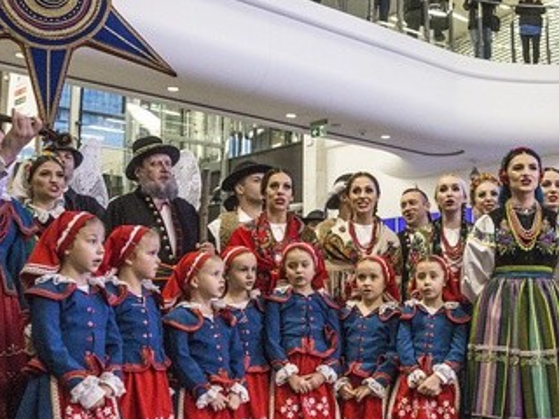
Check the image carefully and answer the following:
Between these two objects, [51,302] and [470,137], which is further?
[470,137]

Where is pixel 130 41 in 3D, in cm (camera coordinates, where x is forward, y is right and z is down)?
(337, -57, -66)

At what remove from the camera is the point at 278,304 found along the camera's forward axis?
389cm

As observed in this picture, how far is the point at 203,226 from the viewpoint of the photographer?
4.69 metres

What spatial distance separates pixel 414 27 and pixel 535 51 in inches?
77.9

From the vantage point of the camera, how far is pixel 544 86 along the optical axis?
11.0 metres

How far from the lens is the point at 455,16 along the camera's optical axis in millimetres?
11171

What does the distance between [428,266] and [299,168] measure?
10.8 meters

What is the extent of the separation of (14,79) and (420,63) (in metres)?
6.75

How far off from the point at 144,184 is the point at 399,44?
633 centimetres

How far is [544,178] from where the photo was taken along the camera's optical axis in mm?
3945

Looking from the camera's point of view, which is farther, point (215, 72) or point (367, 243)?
point (215, 72)

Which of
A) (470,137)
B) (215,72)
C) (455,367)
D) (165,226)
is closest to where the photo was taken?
(455,367)

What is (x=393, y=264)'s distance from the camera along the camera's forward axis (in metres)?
4.52

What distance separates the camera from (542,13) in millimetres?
11486

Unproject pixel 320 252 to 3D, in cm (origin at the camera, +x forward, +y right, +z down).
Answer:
(439, 22, 23)

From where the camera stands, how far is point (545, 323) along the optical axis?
3552mm

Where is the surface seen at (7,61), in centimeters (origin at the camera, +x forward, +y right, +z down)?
(809, -247, -136)

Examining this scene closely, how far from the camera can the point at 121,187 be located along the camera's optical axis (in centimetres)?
1283

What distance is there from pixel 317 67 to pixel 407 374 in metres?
6.06

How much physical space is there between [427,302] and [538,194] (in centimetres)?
78

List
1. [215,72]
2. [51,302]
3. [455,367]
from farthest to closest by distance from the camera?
[215,72] → [455,367] → [51,302]

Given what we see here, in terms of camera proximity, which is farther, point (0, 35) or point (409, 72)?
point (409, 72)
